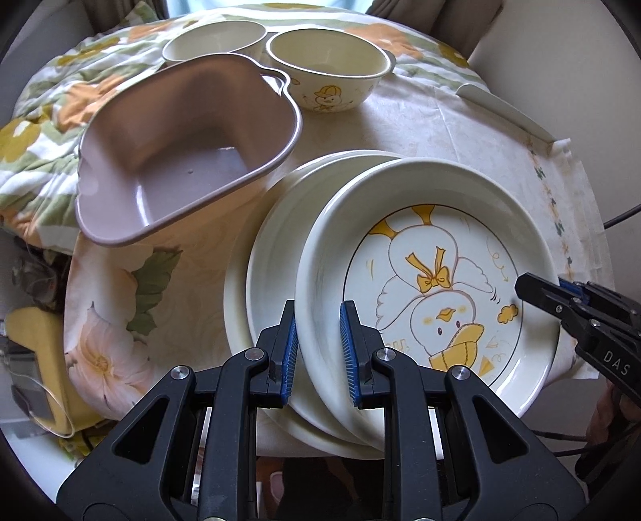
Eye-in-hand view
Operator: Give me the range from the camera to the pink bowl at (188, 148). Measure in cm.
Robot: That's 17.3 centimeters.
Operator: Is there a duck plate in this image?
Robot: yes
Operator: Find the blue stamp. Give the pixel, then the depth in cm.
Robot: I can't see the blue stamp here.
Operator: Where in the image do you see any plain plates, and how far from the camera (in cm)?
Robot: (273, 256), 12.4 centimeters
